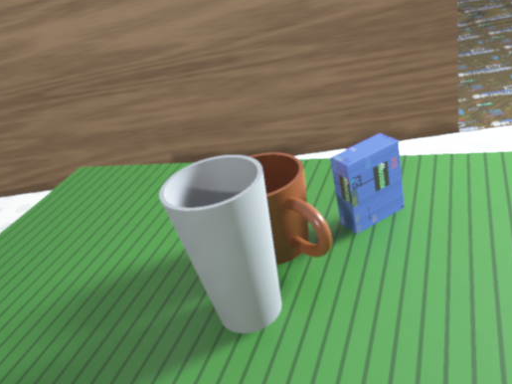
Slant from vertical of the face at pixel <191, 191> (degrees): 5°
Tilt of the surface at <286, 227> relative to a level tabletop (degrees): 84°
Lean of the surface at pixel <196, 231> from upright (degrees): 5°
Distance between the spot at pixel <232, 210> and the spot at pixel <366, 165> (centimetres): 15.0 centimetres
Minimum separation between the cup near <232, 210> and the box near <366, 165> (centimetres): 8.4 centimetres
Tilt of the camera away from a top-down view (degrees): 60°
